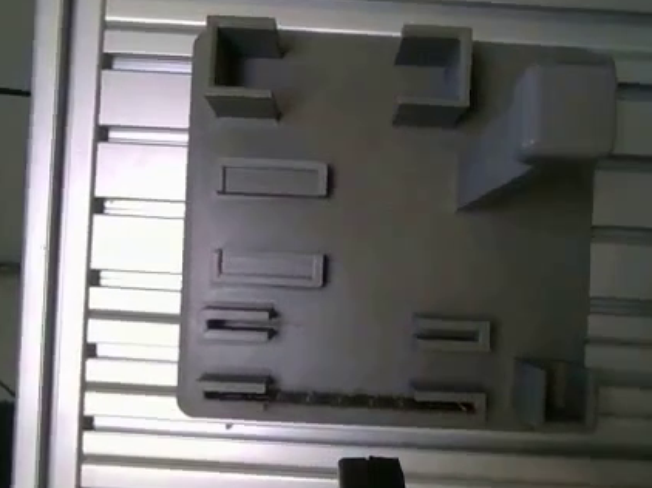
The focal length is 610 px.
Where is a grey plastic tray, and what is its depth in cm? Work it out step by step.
Position in the image: (351, 298)
Endpoints: (187, 216), (588, 235)
Apparent size = √((588 - 187)² + (235 - 216)²) = 401 px
Actual size ≈ 21.4 cm
Distance from the camera = focal length · actual size / apparent size = 610 · 21.4 / 401 = 32.6 cm
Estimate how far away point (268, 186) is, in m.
0.317
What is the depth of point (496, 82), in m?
0.325
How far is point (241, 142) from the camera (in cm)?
32.3
